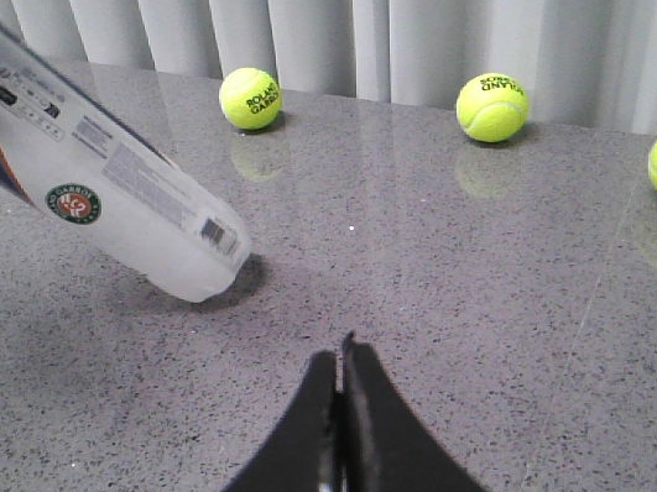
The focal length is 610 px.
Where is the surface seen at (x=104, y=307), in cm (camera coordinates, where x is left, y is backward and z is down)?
(16.1, -44.3, 4.4)

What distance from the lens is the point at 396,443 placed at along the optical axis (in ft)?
0.26

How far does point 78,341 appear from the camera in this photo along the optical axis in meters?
0.41

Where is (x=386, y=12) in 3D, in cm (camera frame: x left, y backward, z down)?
(-6.5, -68.0, -26.2)

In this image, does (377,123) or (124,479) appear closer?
(124,479)

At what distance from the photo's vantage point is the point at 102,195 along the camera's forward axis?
356 millimetres

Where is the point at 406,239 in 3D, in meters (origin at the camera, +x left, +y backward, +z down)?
(-0.062, -0.486, -0.005)

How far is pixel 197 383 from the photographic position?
0.37 meters

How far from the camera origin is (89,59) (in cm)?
96.7

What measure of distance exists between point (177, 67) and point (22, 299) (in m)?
0.54

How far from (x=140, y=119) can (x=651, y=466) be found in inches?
25.38

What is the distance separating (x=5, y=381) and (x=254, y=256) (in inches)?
7.36

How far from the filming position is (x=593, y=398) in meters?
0.34

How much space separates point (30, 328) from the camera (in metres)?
0.43

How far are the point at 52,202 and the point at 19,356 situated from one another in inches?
4.80

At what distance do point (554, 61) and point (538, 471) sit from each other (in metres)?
0.45

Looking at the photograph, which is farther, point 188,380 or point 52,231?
point 52,231

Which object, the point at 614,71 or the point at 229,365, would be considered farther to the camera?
the point at 614,71

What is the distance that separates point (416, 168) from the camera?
58.7 cm

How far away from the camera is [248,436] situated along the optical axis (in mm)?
338

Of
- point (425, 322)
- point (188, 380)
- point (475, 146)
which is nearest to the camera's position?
point (188, 380)

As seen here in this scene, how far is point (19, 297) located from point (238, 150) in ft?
0.90

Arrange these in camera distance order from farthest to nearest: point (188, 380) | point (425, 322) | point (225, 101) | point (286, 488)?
point (225, 101)
point (425, 322)
point (188, 380)
point (286, 488)
